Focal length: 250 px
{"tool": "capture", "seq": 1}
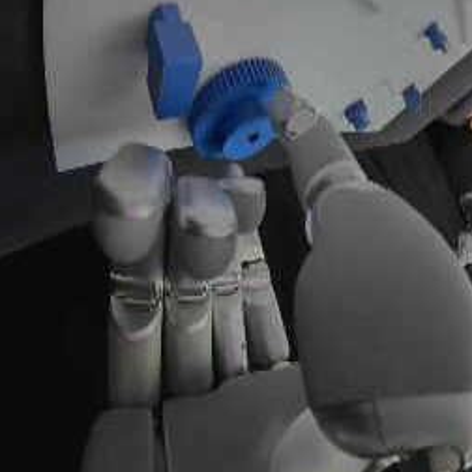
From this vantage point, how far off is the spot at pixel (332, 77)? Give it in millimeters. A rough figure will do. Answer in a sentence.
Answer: Along the camera's viewing axis, the spot at pixel (332, 77) is 152 mm out.
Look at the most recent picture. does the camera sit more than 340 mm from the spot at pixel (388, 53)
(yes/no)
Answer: no
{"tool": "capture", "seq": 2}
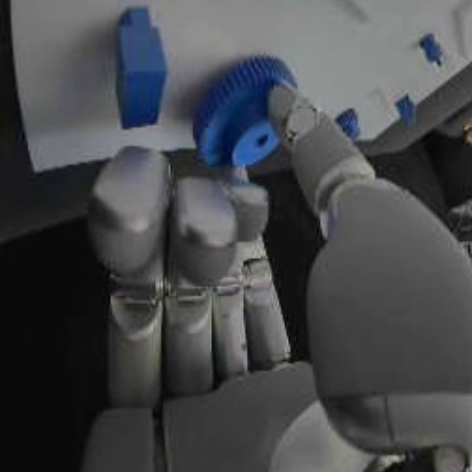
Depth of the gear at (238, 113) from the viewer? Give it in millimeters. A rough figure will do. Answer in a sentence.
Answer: The gear at (238, 113) sits 127 mm from the camera.
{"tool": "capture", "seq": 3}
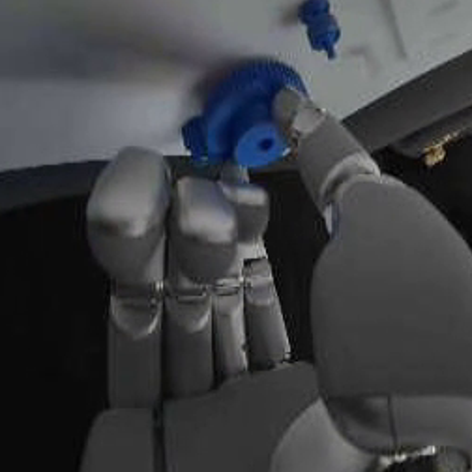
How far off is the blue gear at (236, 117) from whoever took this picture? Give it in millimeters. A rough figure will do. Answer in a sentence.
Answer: Relative to the camera, the blue gear at (236, 117) sits at a depth of 126 mm.
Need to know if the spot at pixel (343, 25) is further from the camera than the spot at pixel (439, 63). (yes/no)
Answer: no
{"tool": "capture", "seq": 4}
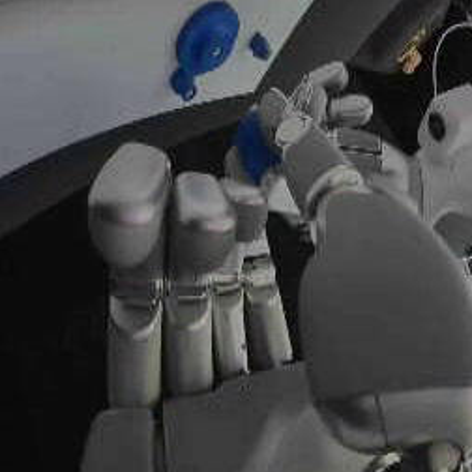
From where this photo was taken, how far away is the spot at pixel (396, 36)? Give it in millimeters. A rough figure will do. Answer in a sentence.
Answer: In this image, the depth of the spot at pixel (396, 36) is roughly 953 mm.
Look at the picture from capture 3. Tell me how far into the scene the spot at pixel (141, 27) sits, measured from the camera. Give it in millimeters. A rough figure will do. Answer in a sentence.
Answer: From where the picture was taken, the spot at pixel (141, 27) is about 74 mm away.
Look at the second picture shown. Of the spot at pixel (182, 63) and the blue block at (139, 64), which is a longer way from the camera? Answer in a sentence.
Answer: Between the spot at pixel (182, 63) and the blue block at (139, 64), the one lying at greater depth is the spot at pixel (182, 63).
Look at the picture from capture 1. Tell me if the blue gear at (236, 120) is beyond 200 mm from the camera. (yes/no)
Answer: no
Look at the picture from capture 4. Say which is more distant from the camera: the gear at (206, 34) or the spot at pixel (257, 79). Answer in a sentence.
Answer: In terms of distance to the camera, between the gear at (206, 34) and the spot at pixel (257, 79) the larger belongs to the spot at pixel (257, 79).
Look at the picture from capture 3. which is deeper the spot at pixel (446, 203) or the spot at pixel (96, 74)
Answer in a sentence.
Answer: In terms of distance to the camera, between the spot at pixel (446, 203) and the spot at pixel (96, 74) the larger belongs to the spot at pixel (446, 203).
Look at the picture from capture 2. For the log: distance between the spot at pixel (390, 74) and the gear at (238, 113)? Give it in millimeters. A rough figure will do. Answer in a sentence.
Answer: The spot at pixel (390, 74) and the gear at (238, 113) sit about 143 mm from each other.
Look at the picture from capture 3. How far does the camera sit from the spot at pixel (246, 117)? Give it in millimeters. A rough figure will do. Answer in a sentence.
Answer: The estimated depth of the spot at pixel (246, 117) from the camera is 122 mm.
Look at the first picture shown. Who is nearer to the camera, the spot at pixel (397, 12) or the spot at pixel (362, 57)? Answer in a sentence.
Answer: In the depth comparison of the spot at pixel (397, 12) and the spot at pixel (362, 57), the closer one is the spot at pixel (397, 12).
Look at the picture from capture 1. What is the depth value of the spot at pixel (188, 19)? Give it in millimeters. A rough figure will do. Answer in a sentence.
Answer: The spot at pixel (188, 19) is at a depth of 80 mm.
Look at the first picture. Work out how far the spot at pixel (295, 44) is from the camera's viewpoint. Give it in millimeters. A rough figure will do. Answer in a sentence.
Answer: The spot at pixel (295, 44) has a depth from the camera of 112 mm.
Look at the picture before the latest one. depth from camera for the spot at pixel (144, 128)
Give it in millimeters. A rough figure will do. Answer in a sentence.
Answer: In camera coordinates, the spot at pixel (144, 128) has a depth of 137 mm.
